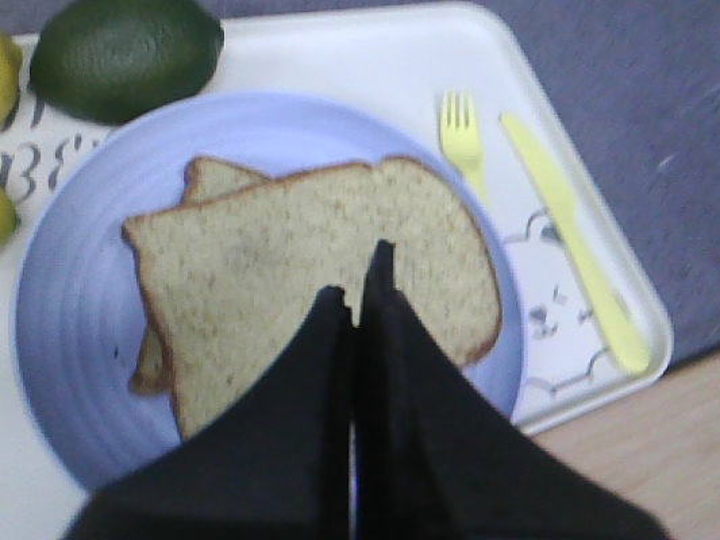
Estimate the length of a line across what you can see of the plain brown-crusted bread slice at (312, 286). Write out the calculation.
Actual size ≈ 13.7 cm
Opposite edges: (157, 327), (482, 242)
Size in pixels = sqrt((482 - 157)^2 + (327 - 242)^2) = 336 px
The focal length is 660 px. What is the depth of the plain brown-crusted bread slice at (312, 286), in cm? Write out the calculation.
Depth = focal length * actual size / size in pixels = 660 * 13.7 / 336 = 26.9 cm
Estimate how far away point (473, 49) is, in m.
0.436
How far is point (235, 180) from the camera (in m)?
0.321
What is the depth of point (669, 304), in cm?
40.4
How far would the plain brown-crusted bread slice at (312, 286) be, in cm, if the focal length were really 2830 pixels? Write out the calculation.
Depth = focal length * actual size / size in pixels = 2830 * 13.7 / 336 = 115.4 cm
